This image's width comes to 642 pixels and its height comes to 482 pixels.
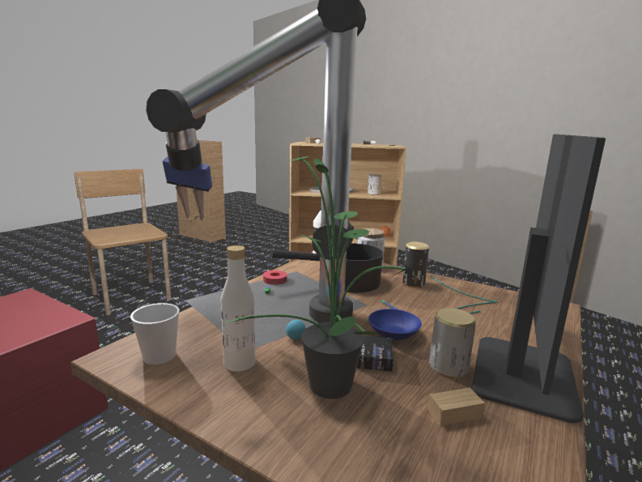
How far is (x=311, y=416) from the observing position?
633mm

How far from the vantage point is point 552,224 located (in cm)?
64.4

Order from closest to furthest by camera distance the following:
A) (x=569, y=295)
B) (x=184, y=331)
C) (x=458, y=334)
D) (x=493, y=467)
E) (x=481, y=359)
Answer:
(x=569, y=295) < (x=493, y=467) < (x=458, y=334) < (x=481, y=359) < (x=184, y=331)

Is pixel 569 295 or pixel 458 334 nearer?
pixel 569 295

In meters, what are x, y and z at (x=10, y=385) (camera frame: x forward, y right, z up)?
(1.356, -1.057, -0.490)

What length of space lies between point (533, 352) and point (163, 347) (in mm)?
735

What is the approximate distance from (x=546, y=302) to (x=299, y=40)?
0.633 metres

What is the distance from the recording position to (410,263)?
3.735ft

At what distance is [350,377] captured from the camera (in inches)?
26.53

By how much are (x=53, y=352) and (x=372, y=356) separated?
130.3cm

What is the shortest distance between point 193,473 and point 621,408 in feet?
6.017

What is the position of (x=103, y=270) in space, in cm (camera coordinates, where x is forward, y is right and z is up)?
(242.0, -132.2, -17.7)

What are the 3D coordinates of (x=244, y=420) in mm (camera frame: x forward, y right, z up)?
(622, -119, -279)

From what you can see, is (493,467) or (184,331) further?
(184,331)

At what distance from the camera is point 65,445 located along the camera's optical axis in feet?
4.905

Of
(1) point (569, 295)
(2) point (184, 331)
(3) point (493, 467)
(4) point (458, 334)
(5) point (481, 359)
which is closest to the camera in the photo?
(1) point (569, 295)

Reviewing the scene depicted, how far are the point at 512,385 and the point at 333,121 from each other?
60.4cm

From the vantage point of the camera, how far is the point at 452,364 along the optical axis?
732 mm

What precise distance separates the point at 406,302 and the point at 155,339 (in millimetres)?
622

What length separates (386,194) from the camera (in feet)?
7.405

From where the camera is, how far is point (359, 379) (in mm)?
729

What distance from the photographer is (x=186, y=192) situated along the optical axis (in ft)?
3.161

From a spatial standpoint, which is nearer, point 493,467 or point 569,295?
point 569,295
